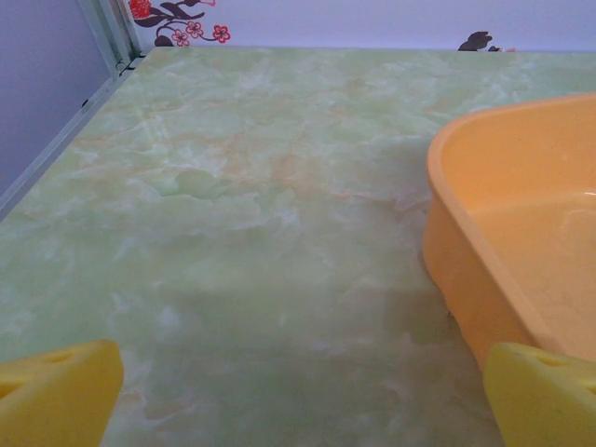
**In terms of distance from the camera, does pixel (166, 211) exceed pixel (577, 341)?**
Yes.

**In terms of distance from the camera, does pixel (362, 277) exceed pixel (150, 224)?**
No.

**What is the depth value of pixel (384, 220)?**
Roughly 21.8 cm.

**Estimate depth: pixel (576, 235).**
Roughly 19.9 cm.

